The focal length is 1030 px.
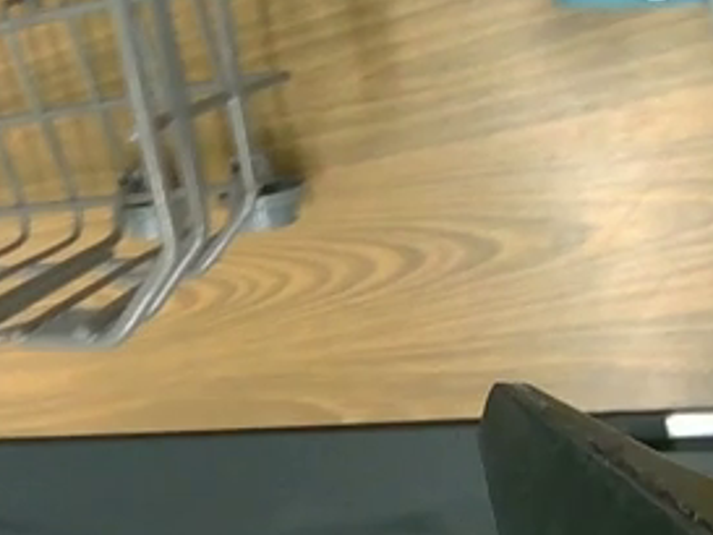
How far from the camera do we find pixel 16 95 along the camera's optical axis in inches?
18.12

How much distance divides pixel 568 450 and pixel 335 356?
335 millimetres

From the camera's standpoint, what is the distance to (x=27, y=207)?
46.9cm

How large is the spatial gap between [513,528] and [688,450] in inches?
11.78

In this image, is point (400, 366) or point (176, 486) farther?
point (176, 486)

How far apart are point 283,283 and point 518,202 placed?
0.346 feet

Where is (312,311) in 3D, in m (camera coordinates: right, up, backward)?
(-0.020, -0.022, -0.445)

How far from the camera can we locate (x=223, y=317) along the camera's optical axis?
0.460 m

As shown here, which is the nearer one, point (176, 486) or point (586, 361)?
point (586, 361)

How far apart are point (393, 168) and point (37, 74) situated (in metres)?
0.169

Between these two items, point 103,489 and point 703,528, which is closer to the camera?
point 703,528

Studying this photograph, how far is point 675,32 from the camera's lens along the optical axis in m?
0.376

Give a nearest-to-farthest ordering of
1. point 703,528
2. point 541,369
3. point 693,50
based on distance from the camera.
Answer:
point 703,528 < point 693,50 < point 541,369

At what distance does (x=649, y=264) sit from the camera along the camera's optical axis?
1.306 feet

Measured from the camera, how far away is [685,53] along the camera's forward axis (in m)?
0.377

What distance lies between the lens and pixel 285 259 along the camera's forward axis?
1.454 ft

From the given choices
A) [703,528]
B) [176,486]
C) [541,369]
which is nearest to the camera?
[703,528]

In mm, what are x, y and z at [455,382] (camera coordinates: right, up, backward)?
(40, -50, -433)

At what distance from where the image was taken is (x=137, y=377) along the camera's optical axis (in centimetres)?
48.3

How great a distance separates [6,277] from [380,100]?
0.662 feet

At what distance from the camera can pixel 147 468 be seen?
0.490 m

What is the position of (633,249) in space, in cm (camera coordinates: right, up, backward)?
(10.0, 0.5, -39.8)

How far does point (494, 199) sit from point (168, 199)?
164mm
